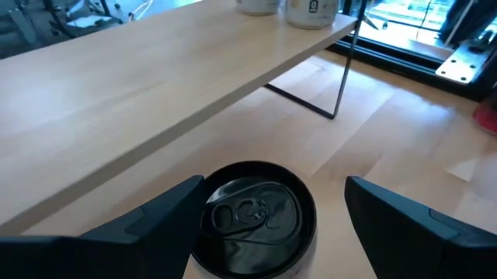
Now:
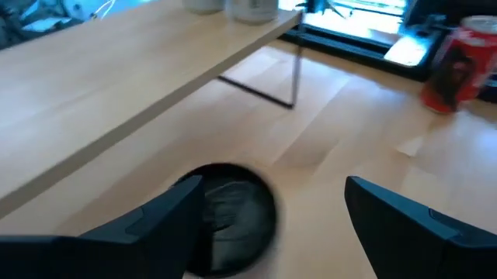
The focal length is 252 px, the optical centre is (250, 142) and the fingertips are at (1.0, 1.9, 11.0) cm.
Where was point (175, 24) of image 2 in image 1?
[224, 26]
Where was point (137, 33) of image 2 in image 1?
[183, 34]
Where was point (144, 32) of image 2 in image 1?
[190, 34]
